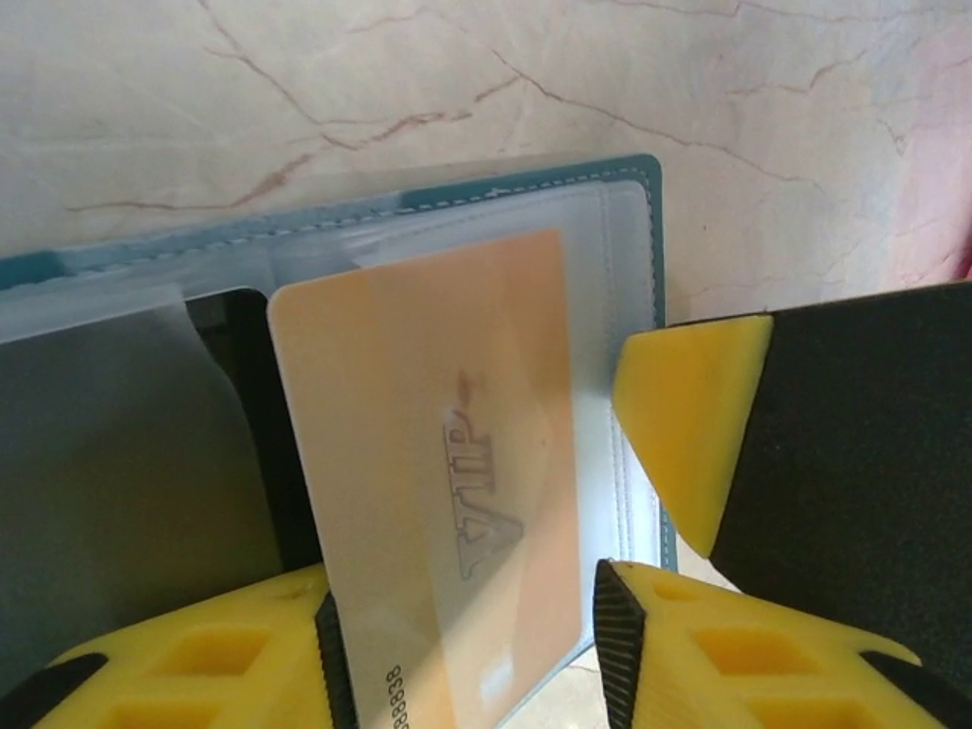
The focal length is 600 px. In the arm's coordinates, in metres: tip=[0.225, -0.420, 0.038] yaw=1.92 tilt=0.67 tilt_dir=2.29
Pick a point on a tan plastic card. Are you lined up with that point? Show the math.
Tan plastic card: at (441, 456)
Going straight down, the gripper lands at: (466, 580)
Gap right in the image ≈ -0.004 m
Gap up in the image ≈ 0.023 m
Image right, in the arm's axes = (cos(yaw), sin(yaw)) = (cos(1.92), sin(1.92)) = (-0.342, 0.940)
Image up, in the arm's axes = (-sin(yaw), cos(yaw)) = (-0.940, -0.342)
Move = gap right × image right + gap up × image up = -0.004 × (-0.342, 0.940) + 0.023 × (-0.940, -0.342) = (-0.020, -0.012) m
Goal = tip + move = (0.225, -0.420) + (-0.020, -0.012) = (0.205, -0.432) m
Distance to move = √((-0.020)² + (-0.012)²) = 0.023 m
Lined up (within 0.02 m)? 0.023 ≥ 0.02, so no
